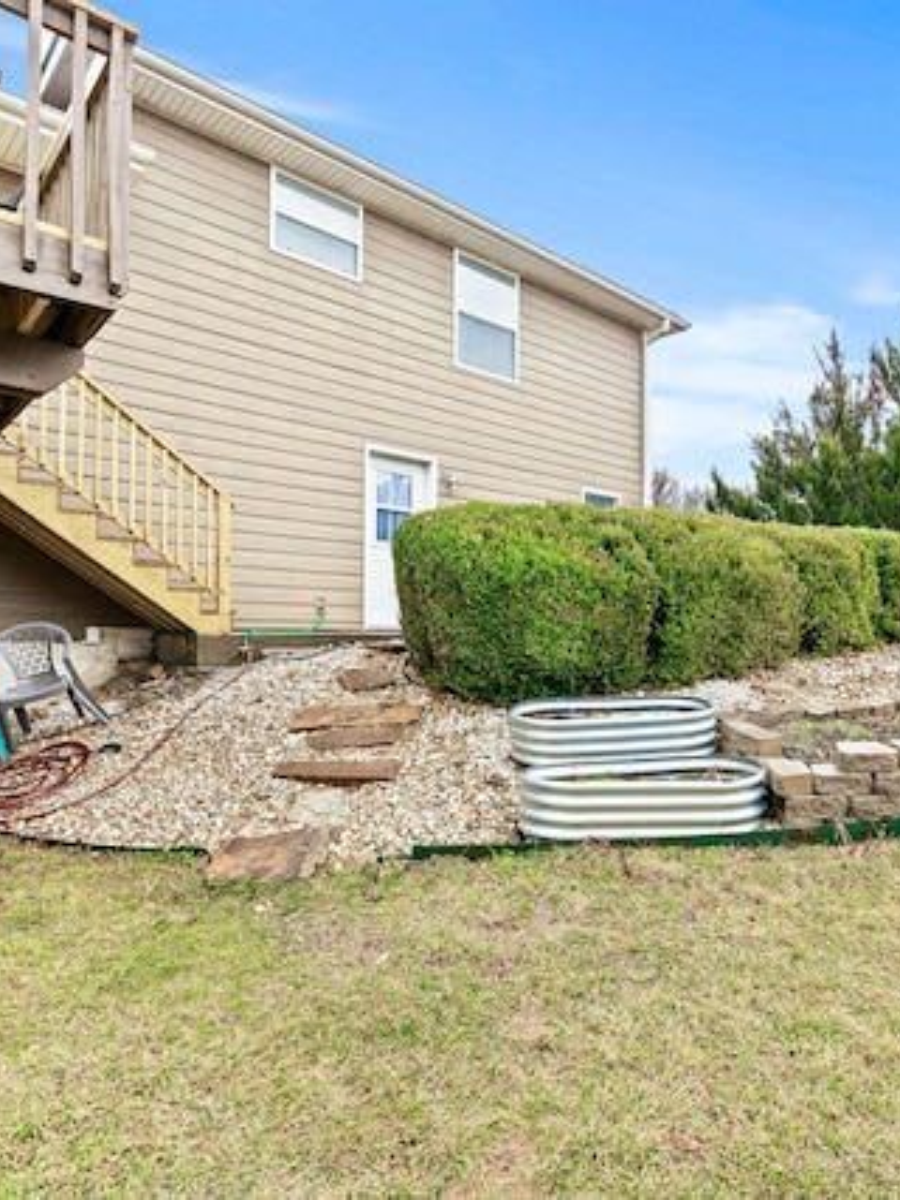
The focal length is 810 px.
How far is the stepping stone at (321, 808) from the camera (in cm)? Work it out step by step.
Opposite edges: (291, 806), (348, 806)
True size ≈ 28.2 cm
Apparent size = 348 − 291 = 57 px
Depth = focal length × true size / apparent size = 810 × 28.2 / 57 = 400.7 cm
